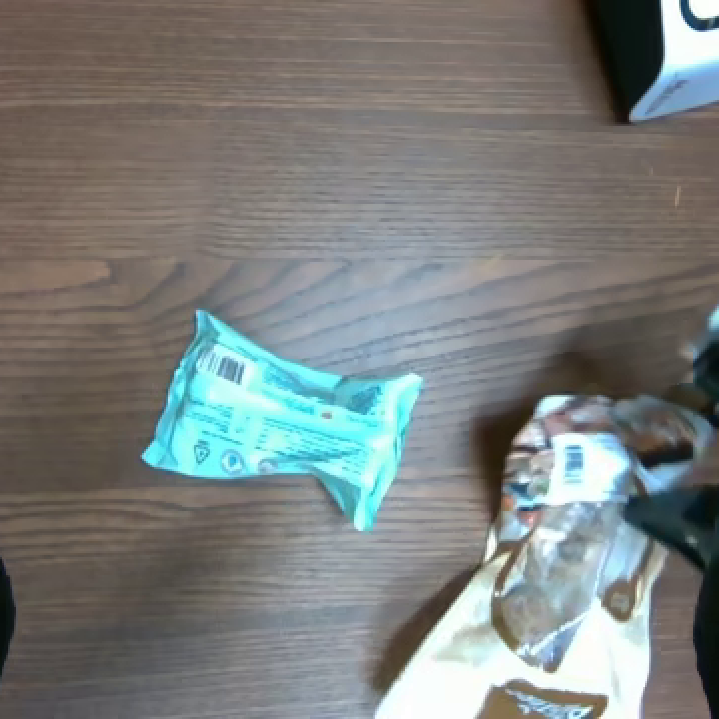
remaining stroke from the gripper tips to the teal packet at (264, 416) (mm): 211
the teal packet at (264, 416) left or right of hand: left
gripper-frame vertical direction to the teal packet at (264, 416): down
